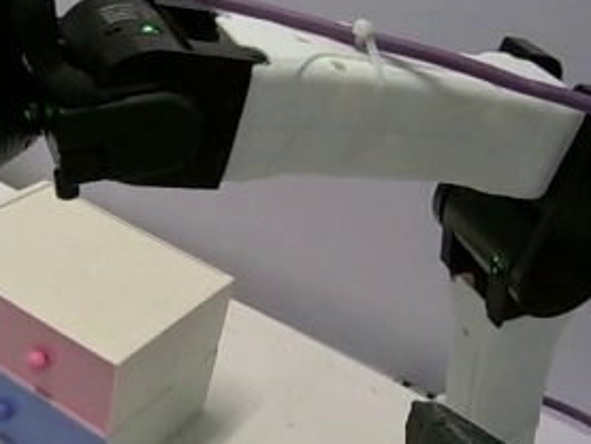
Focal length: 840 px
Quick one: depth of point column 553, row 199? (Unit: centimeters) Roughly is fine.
about 44cm
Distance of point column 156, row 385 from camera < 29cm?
no
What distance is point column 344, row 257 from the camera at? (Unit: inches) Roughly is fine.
about 39in
